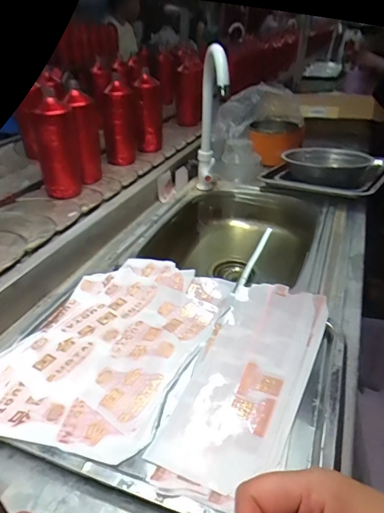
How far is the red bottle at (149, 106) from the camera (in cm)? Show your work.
Edge pixels: (145, 69), (151, 152)
True span ≈ 22.9 cm
Span in the image = √((151 - 145)² + (152 - 69)²) = 83 px
Focal length ≈ 390 px
Depth = focal length × true span / span in the image = 390 × 22.9 / 83 = 107.6 cm
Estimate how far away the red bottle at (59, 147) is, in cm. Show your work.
Edge pixels: (49, 95), (66, 199)
True span ≈ 22.0 cm
Span in the image = √((66 - 49)² + (199 - 95)²) = 105 px
Depth = focal length × true span / span in the image = 390 × 22.0 / 105 = 81.7 cm
